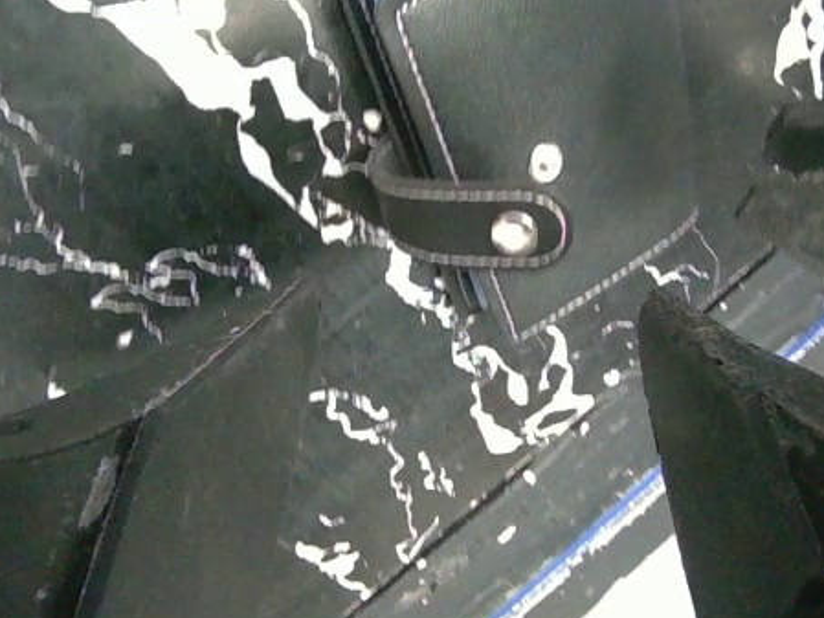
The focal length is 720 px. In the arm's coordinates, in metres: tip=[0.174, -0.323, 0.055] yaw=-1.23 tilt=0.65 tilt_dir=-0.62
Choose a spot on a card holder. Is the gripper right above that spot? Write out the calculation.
Card holder: at (516, 24)
Where the gripper would land: (450, 275)
Gap right in the picture ≈ 0.022 m
Gap up in the picture ≈ 0.050 m
Picture right, in the arm's axes = (cos(yaw), sin(yaw)) = (cos(-1.23), sin(-1.23)) = (0.334, -0.942)
Picture up, in the arm's axes = (-sin(yaw), cos(yaw)) = (0.942, 0.334)
Move = gap right · picture right + gap up · picture up = 0.022 · (0.334, -0.942) + 0.050 · (0.942, 0.334) = (0.054, -0.004) m
New position = tip + move = (0.174, -0.323) + (0.054, -0.004) = (0.228, -0.327) m
Length of the move = √(0.054² + (-0.004)²) = 0.054 m
Lined up (within 0.02 m)? 0.054 ≥ 0.02, so no
